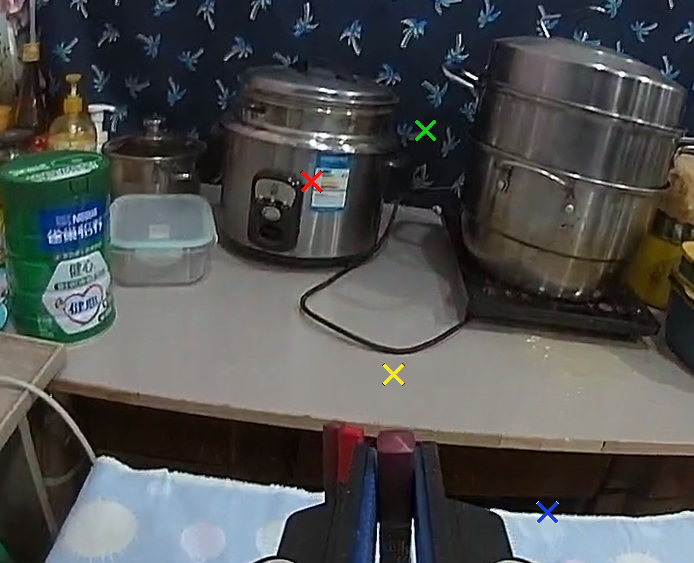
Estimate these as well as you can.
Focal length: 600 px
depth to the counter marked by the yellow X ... 24.7 inches
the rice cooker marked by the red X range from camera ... 29.9 inches
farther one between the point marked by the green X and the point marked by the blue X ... The point marked by the green X
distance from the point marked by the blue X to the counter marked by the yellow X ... 13.2 inches
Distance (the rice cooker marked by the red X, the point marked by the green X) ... 14.1 inches
